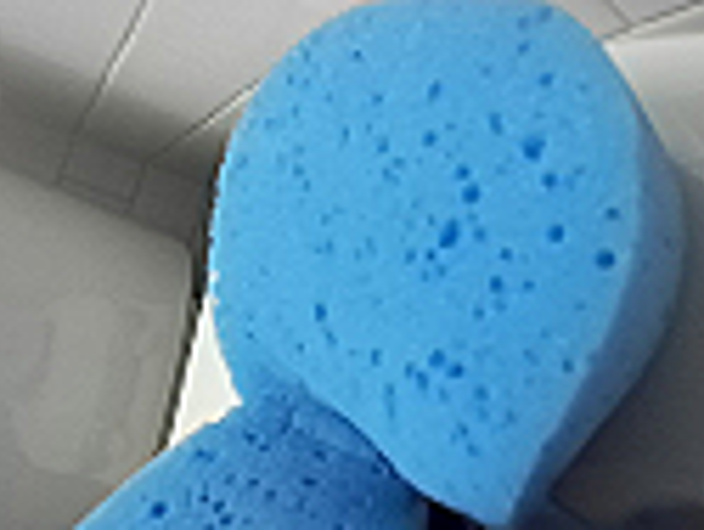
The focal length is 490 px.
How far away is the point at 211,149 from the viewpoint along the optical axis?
47.6 centimetres

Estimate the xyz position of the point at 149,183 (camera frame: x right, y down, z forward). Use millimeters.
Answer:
(-247, -100, 622)

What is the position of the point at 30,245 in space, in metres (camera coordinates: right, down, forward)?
(-0.236, -0.014, 0.380)

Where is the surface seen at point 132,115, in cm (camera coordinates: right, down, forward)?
(-19.3, -13.2, 44.9)

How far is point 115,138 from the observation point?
51.9cm

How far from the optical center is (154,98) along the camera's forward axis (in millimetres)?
403

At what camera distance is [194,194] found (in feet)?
2.10

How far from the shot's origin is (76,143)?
1.880 feet

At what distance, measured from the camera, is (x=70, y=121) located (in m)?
0.51

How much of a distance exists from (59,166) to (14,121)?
0.06m

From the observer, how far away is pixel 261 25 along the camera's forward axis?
27.7 centimetres

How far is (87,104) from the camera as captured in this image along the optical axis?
45.0cm

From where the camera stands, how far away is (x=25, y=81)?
440 millimetres
